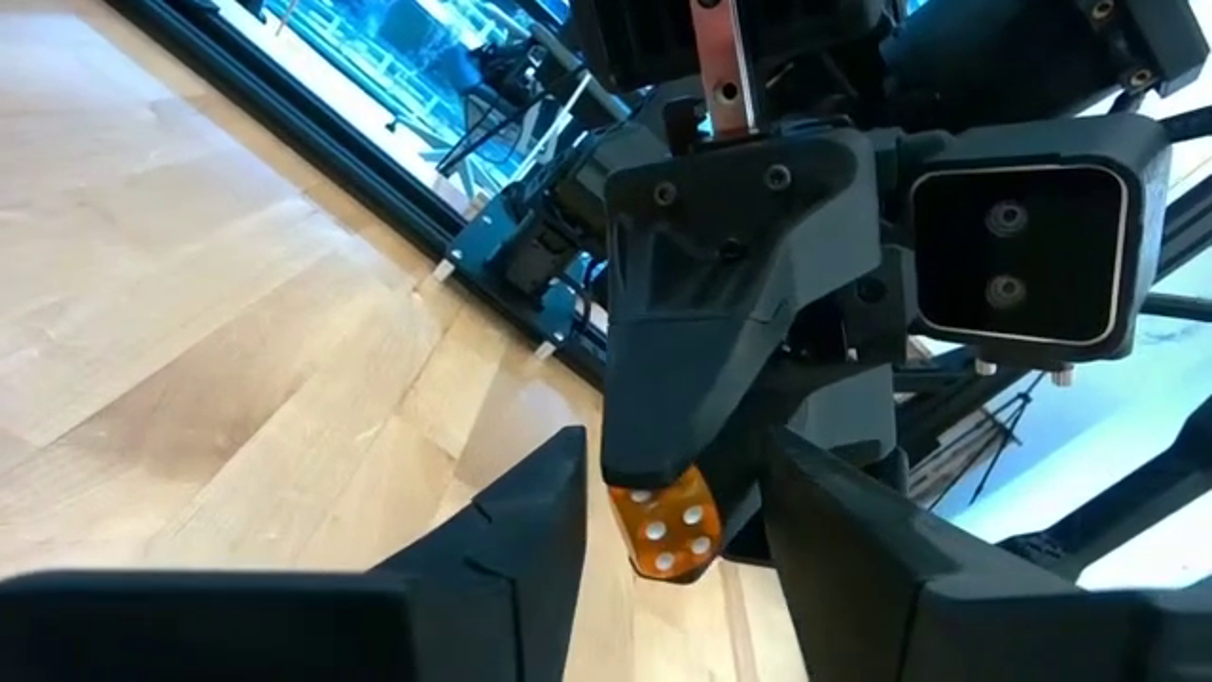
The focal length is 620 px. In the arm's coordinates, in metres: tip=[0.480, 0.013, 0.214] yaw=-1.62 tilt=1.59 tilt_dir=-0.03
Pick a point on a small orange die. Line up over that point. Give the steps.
Small orange die: pixel (663, 527)
Going straight down, the gripper lands at: (667, 454)
Offset right in the image ≈ 0.004 m
Offset up in the image ≈ -0.010 m
Image right, in the arm's axes = (cos(yaw), sin(yaw)) = (cos(-1.62), sin(-1.62)) = (-0.049, -0.999)
Image up, in the arm's axes = (-sin(yaw), cos(yaw)) = (0.999, -0.049)
Move = offset right × image right + offset up × image up = 0.004 × (-0.049, -0.999) + (-0.010) × (0.999, -0.049) = (-0.010, -0.004) m
Target = tip + move = (0.480, 0.013) + (-0.010, -0.004) = (0.470, 0.009) m
Distance to move = √((-0.010)² + (-0.004)²) = 0.011 m
Lined up to begin with (within 0.02 m)? 0.011 < 0.02, so yes
